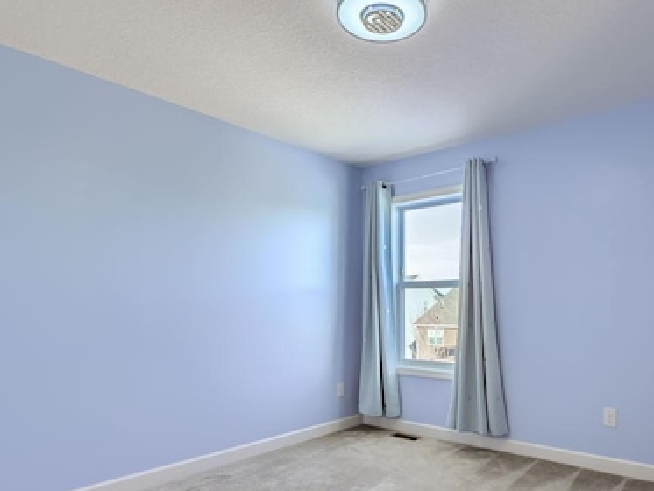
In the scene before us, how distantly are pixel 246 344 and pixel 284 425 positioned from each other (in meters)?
0.74

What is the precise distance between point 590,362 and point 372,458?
5.48 feet

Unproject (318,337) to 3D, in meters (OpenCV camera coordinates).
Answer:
(-0.05, 0.81, 4.04)

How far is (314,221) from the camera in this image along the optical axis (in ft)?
13.6

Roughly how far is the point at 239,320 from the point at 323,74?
70.7 inches

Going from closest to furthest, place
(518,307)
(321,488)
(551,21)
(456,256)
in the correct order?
(551,21)
(321,488)
(518,307)
(456,256)

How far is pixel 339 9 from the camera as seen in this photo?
205cm

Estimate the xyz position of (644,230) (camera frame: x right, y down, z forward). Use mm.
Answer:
(2037, -96, 2746)

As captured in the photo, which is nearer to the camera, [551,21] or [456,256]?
[551,21]

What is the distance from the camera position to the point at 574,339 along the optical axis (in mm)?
2975

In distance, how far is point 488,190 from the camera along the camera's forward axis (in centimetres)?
358

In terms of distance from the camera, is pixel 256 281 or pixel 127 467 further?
pixel 256 281

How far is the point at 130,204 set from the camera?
309 centimetres

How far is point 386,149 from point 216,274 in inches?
68.5

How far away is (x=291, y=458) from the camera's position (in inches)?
131

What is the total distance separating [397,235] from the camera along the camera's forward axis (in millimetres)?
4309

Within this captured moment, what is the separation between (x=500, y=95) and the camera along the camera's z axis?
288 centimetres

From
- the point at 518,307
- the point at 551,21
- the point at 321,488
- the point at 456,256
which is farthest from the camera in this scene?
the point at 456,256

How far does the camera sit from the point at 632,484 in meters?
2.46

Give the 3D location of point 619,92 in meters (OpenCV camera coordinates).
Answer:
(1.81, -0.94, 2.74)

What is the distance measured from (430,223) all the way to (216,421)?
2.39 metres

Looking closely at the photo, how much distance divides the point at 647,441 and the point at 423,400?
1.73m

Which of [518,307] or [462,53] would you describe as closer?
[462,53]
